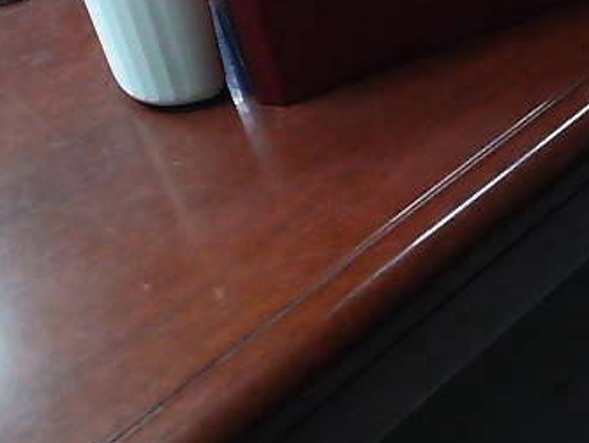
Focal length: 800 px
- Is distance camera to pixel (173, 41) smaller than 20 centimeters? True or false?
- False
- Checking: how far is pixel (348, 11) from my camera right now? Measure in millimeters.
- I'd say 280 millimeters.
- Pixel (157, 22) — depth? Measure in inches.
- About 11.0 inches.
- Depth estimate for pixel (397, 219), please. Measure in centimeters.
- It's 24.2 centimeters away.
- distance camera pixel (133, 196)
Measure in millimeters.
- Looks like 276 millimeters.
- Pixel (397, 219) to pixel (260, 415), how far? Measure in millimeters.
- I'd say 73 millimeters.
